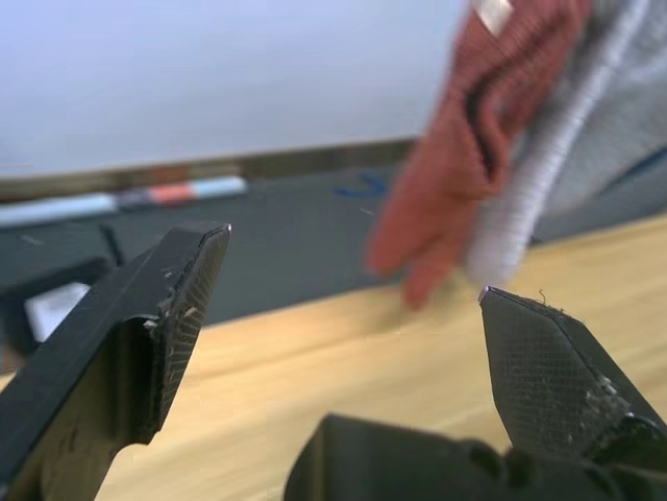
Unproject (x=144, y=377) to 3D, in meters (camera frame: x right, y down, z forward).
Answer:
(-0.030, 0.020, 0.065)

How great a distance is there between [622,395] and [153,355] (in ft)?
0.24

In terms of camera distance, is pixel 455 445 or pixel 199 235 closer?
pixel 455 445

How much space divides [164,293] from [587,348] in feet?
0.24

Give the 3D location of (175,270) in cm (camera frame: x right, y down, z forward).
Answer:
(-2.7, 0.4, 7.0)

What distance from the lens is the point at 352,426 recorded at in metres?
0.05

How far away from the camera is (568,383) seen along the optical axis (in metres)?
0.07

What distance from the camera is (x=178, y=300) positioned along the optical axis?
0.07 m

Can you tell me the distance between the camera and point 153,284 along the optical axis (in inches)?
2.62

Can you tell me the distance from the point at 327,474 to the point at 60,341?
42mm

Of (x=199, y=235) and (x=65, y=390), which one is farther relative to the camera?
(x=199, y=235)

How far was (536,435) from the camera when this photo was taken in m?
0.08

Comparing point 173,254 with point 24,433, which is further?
point 173,254

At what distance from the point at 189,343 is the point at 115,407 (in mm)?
16

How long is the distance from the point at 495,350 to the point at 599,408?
0.105 feet

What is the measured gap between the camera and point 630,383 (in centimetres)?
6.7

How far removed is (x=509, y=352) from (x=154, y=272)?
0.248ft

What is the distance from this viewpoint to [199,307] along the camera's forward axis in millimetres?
78

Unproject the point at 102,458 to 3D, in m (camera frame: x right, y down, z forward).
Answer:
(-0.036, 0.033, 0.064)

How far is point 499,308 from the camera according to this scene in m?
0.10

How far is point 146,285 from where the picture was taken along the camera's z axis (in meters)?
0.07
